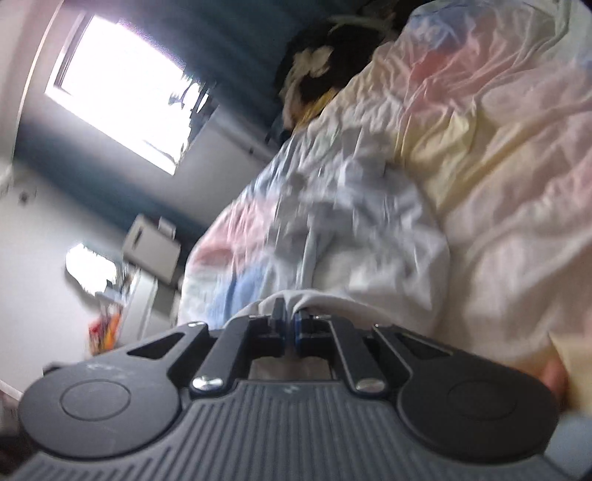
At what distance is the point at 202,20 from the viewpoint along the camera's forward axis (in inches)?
47.87

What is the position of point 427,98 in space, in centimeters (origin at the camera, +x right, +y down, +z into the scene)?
(25.1, -25.4, 40.9)

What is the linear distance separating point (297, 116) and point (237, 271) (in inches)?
40.66

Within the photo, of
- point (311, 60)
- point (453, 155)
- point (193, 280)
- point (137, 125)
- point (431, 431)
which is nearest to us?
point (431, 431)

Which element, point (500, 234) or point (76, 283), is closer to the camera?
point (500, 234)

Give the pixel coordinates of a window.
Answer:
(122, 93)

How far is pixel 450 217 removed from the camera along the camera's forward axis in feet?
0.94

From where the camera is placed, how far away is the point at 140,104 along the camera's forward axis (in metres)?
1.66

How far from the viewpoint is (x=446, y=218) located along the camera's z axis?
0.29 metres

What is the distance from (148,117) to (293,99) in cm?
116.8

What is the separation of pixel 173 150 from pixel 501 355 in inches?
87.74

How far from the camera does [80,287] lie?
4.993ft

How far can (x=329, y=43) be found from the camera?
113.1 centimetres

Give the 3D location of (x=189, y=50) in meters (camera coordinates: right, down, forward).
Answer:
(-0.609, -1.151, 1.320)

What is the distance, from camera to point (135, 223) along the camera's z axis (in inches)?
56.80

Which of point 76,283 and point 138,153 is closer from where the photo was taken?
point 76,283

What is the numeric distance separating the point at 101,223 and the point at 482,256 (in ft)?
8.31

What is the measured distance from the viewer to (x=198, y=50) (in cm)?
133.0
